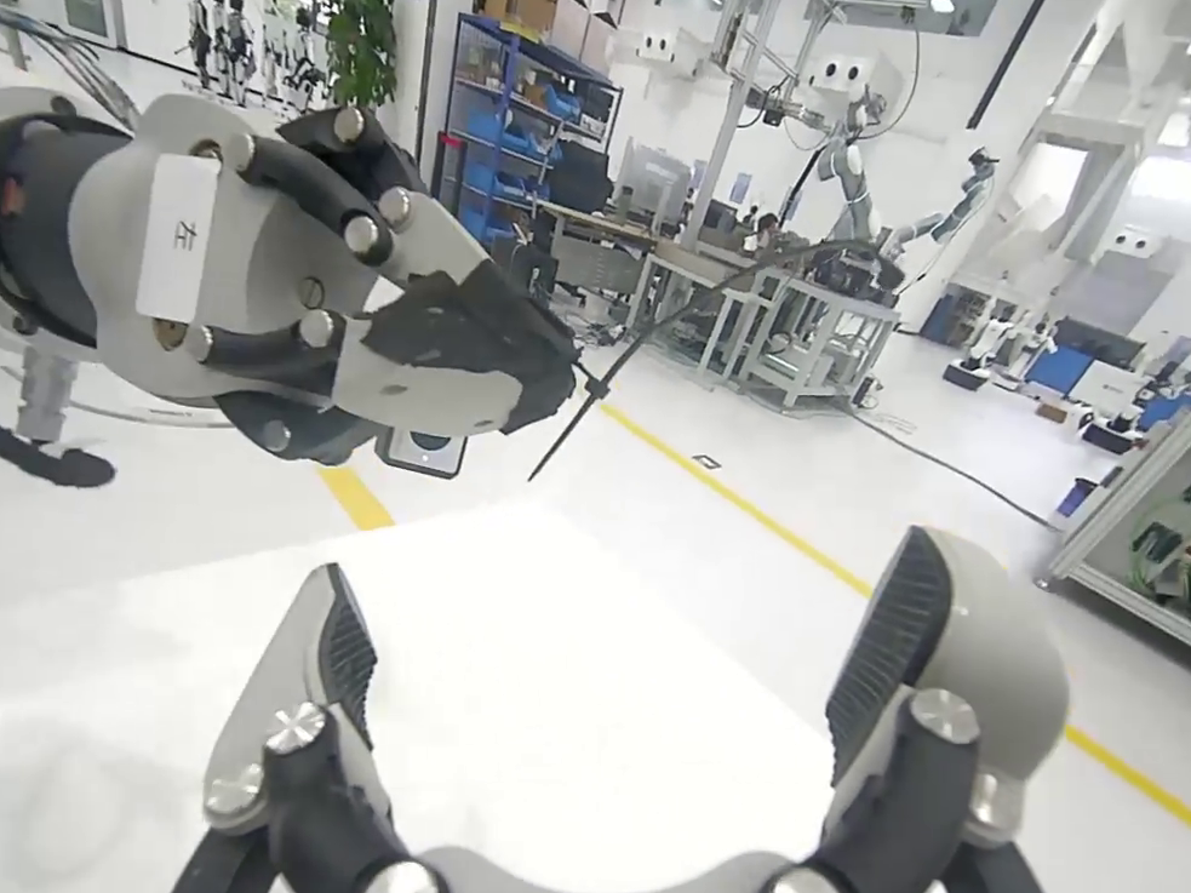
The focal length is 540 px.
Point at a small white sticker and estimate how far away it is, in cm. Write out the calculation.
Location: (182, 198)
Edges: (164, 319), (189, 156)
Size in pixels = sqrt((189 - 164)^2 + (319 - 156)^2) = 165 px
Physical size ≈ 3.9 cm
Distance from the camera = focal length * physical size / size in pixels = 540 * 3.9 / 165 = 12.8 cm
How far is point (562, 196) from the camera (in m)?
4.21
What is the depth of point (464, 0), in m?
4.08
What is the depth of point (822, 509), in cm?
266.1
